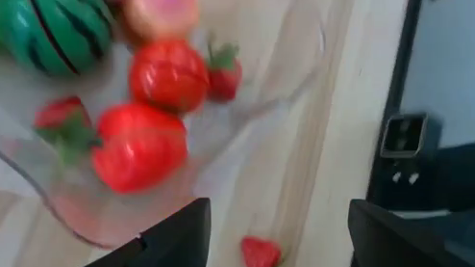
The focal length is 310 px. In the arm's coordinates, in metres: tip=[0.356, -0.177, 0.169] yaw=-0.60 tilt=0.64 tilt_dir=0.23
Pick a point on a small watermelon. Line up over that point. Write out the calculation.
Small watermelon: at (53, 24)
Spot straight below the gripper: (177, 201)
Error right in the picture ≈ -0.085 m
Error up in the picture ≈ 0.101 m
Picture right, in the arm's axes = (cos(yaw), sin(yaw)) = (cos(-0.60), sin(-0.60)) = (0.825, -0.565)
Picture up, in the arm's axes = (-sin(yaw), cos(yaw)) = (0.565, 0.825)
Move = error right × picture right + error up × picture up = -0.085 × (0.825, -0.565) + 0.101 × (0.565, 0.825) = (-0.013, 0.131) m
Goal = tip + move = (0.356, -0.177) + (-0.013, 0.131) = (0.343, -0.046) m
Distance to move = √((-0.013)² + 0.131²) = 0.132 m
Lined up to begin with (within 0.02 m)? 0.132 ≥ 0.02, so no
